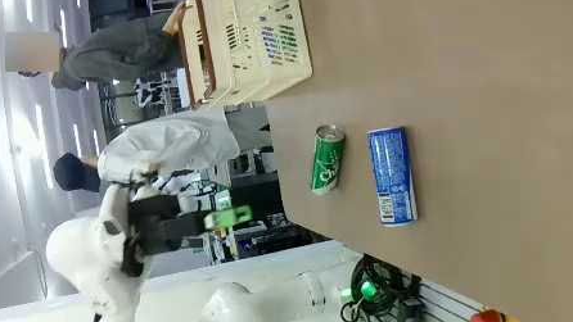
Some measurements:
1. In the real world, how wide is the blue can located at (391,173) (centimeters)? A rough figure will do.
about 5 cm
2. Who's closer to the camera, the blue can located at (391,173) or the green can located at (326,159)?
the blue can
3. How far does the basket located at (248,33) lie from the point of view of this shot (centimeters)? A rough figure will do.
about 85 cm
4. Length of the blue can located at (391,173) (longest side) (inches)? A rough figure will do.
about 5 in
